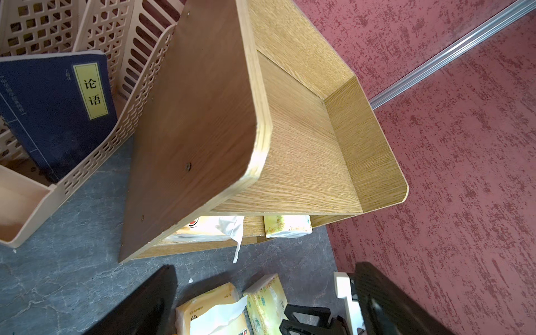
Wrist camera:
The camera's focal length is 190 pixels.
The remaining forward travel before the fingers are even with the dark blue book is 22 cm.
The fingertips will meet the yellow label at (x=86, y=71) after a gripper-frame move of 27 cm left, 8 cm up and 25 cm forward.
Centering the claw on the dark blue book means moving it 30 cm left and 4 cm up.
